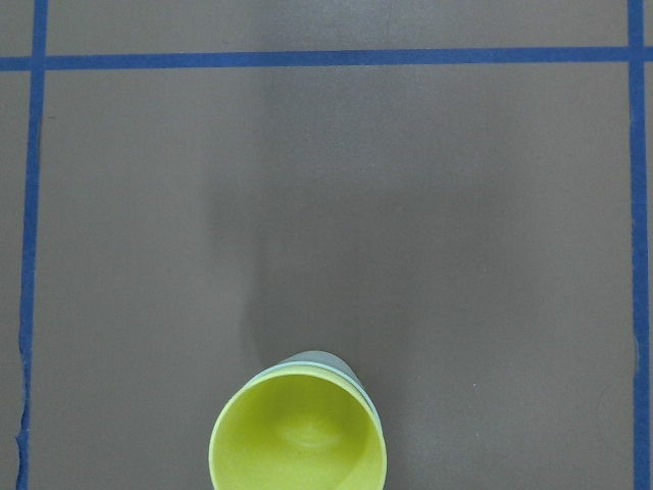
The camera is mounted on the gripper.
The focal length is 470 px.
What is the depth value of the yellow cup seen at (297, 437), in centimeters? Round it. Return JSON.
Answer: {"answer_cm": 28}
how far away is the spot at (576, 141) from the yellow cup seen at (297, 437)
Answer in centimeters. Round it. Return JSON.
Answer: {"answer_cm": 26}
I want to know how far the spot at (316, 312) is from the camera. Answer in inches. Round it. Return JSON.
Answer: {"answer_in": 12}
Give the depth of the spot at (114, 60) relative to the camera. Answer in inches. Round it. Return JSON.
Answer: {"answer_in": 13}
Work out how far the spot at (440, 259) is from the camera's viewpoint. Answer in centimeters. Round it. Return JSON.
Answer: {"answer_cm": 30}
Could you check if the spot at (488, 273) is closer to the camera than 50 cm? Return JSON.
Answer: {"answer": true}
